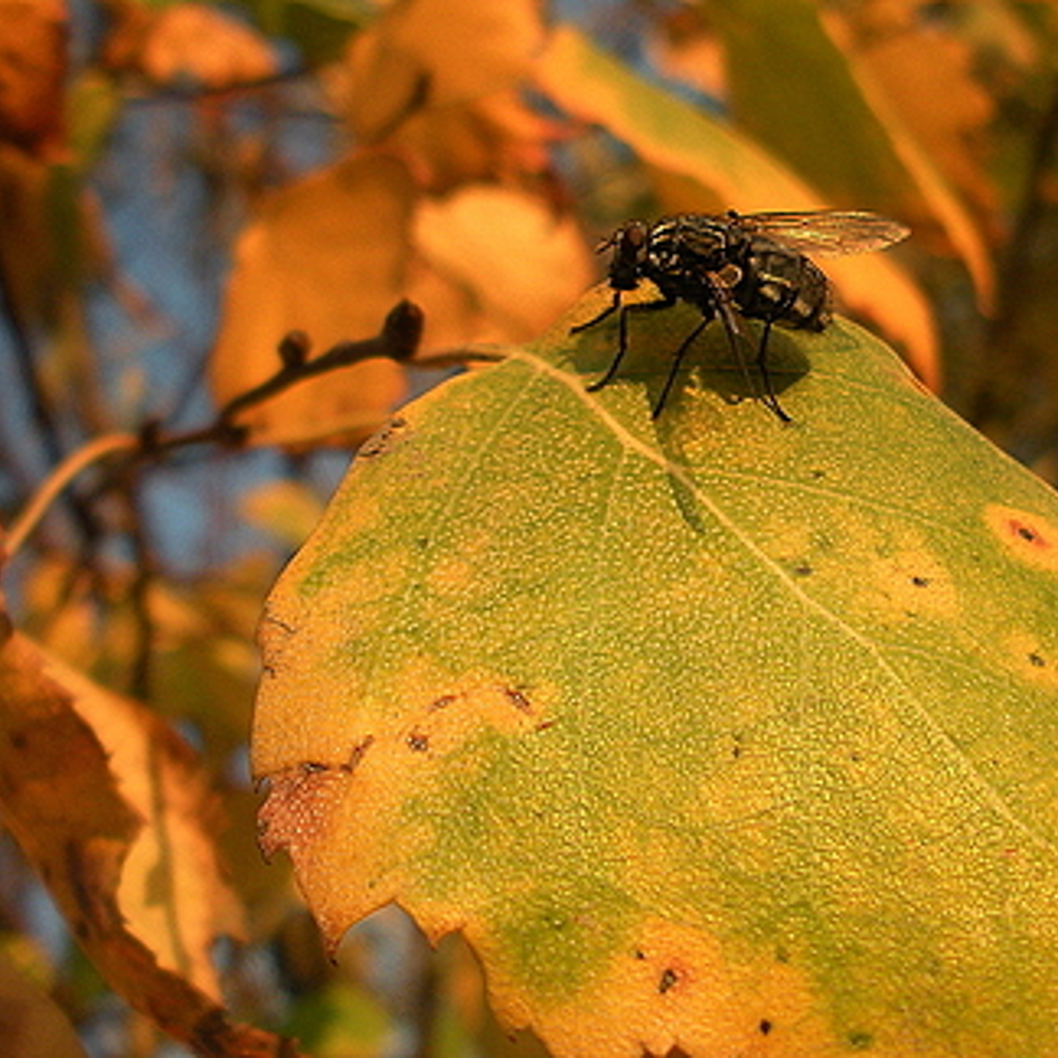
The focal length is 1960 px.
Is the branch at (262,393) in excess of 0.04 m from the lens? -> Yes.
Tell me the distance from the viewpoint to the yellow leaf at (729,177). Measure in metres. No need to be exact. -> 0.09
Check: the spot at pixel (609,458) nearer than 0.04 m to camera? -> No.
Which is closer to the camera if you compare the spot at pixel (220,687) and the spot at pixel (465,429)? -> spot at pixel (465,429)
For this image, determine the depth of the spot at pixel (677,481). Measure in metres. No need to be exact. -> 0.07
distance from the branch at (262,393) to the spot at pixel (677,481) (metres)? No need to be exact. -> 0.02
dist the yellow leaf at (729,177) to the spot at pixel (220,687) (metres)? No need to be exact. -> 0.05
